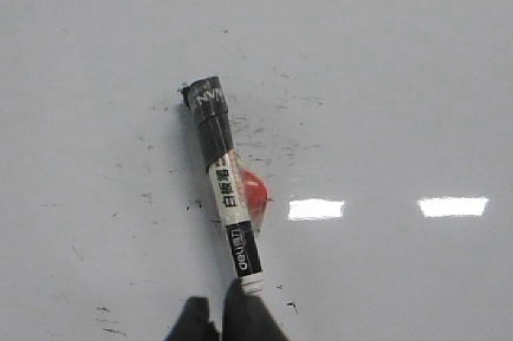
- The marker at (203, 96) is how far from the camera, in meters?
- Depth: 0.31 m.
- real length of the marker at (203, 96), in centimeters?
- Around 11 cm, longest side.
